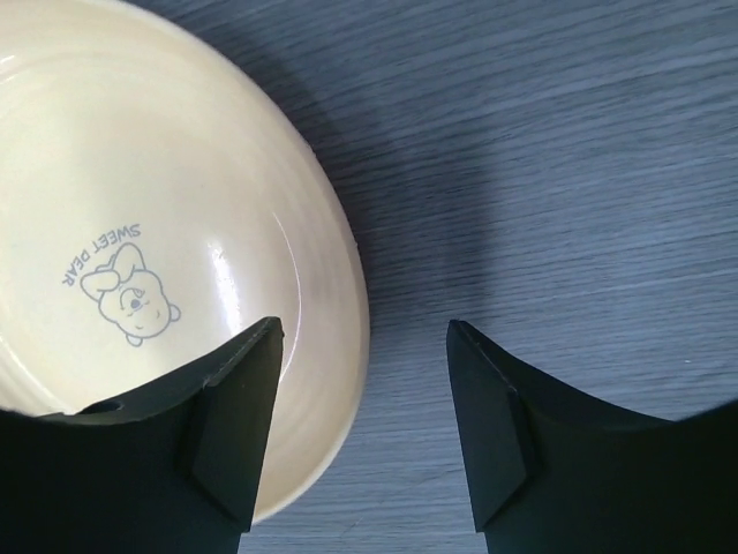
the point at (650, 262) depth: 14.2 centimetres
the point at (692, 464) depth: 4.2 centimetres
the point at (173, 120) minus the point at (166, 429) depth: 8.3 centimetres
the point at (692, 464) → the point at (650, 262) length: 11.8 centimetres
